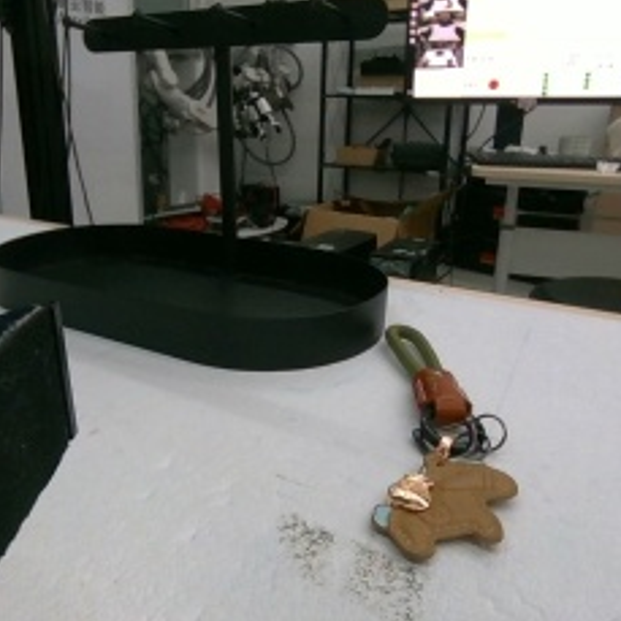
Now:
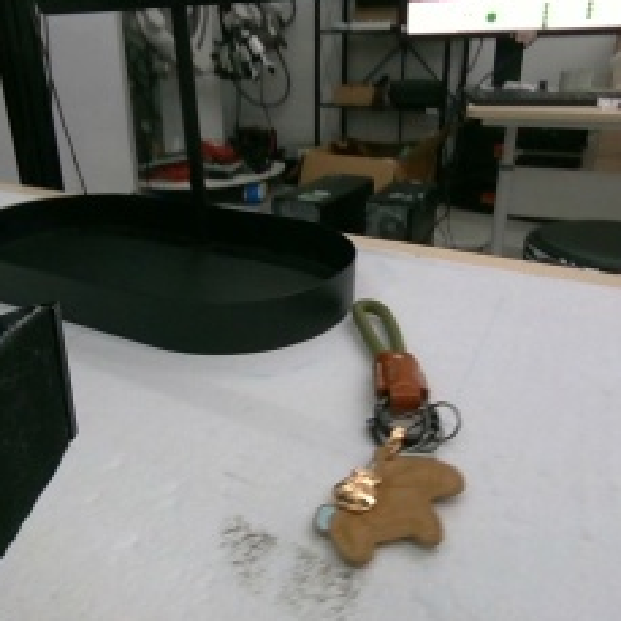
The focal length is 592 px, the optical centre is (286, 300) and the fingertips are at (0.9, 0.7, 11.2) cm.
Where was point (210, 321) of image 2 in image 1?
[250, 337]
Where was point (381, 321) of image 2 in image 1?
[413, 344]
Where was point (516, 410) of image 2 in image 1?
[557, 427]
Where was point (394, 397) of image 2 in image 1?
[439, 409]
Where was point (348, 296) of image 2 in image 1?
[380, 322]
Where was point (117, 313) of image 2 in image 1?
[156, 330]
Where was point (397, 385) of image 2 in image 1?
[441, 398]
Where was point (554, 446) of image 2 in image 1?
[600, 459]
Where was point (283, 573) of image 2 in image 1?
[345, 567]
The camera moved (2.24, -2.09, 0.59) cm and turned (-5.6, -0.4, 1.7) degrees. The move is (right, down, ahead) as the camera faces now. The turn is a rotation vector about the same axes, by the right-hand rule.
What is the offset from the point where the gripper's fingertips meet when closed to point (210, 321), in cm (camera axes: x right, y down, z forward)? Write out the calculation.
Same point in image 1: (250, 337)
Lens distortion: small
With the camera's turn undone = (250, 337) rotated by (5.6, 0.4, -1.7) degrees = (254, 280)
Shift in x = 254 - 210 = 44 px
Pixels from centre = 254 - 286 = -32 px
Depth = (focal length * move right - pixels from centre * move ahead) / shift = (592 * 2.24 - (-32) * 0.59) / 44 = (1326.08 - (-18.88)) / 44 = 1344.96 / 44 = 30.6 cm
Right of the camera = (x - centre x) * depth / focal length = (210 - 286) * 30.6 / 592 = -3.9 cm
Down from the camera = (y - centre y) * depth / focal length = (321 - 300) * 30.6 / 592 = 1.1 cm
From the fingertips = (right, down, depth) - fingertips = (-3.9, 1.1, 30.6) - (0.9, 0.7, 11.2) = (-4.8, 0.4, 19.4) cm
If I closed now, would that point be between the fingertips? no
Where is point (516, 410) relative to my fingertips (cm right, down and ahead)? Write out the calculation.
Same point in image 1: (557, 427)
Lens distortion: small
With the camera's turn undone = (557, 427) rotated by (5.6, 0.4, -1.7) degrees = (561, 360)
Shift in y = 360 - 410 = -50 px
Pixels from centre = 360 - 300 = 60 px
Depth = (focal length * move down - pixels from centre * move ahead) / shift = (592 * (-2.09) - 60 * 0.59) / (-50) = (-1237.28 - 35.4) / (-50) = -1272.68 / (-50) = 25.5 cm
Right of the camera = (x - centre x) * depth / focal length = (516 - 286) * 25.5 / 592 = 9.9 cm
Down from the camera = (y - centre y) * depth / focal length = (410 - 300) * 25.5 / 592 = 4.7 cm
From the fingertips = (right, down, depth) - fingertips = (9.9, 4.7, 25.5) - (0.9, 0.7, 11.2) = (9.0, 4.0, 14.3) cm
If I closed now, would that point be between the fingertips? no
